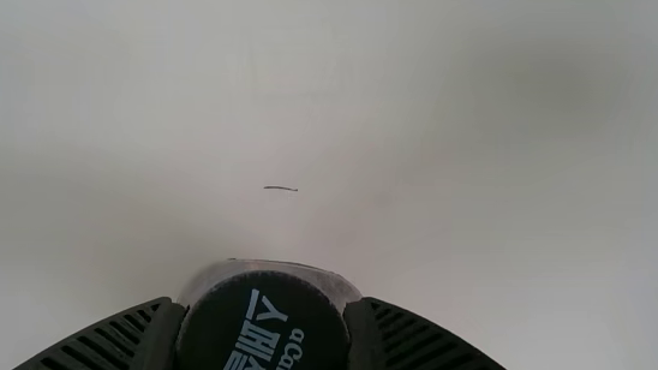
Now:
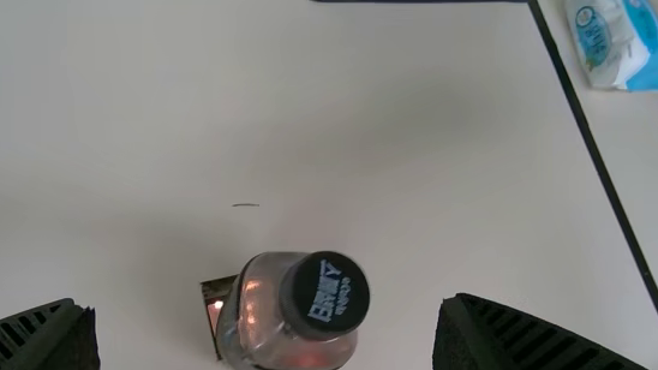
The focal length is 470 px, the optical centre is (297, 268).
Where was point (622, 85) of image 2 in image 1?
out of view
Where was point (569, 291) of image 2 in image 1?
out of view
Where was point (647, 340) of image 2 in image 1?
out of view
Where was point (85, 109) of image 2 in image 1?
[101, 67]
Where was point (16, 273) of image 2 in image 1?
out of view
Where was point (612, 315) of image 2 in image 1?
out of view
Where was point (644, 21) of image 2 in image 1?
out of view
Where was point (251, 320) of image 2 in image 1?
moved
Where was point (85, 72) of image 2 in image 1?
[108, 25]
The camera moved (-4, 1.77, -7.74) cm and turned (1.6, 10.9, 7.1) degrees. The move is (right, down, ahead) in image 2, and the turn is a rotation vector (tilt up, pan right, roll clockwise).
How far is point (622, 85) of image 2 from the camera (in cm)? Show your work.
Same point in image 1: out of view, so can't triangulate
Depth ≈ 53.2 cm
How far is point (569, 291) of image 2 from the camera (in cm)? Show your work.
Same point in image 1: out of view, so can't triangulate
Depth ≈ 46.0 cm
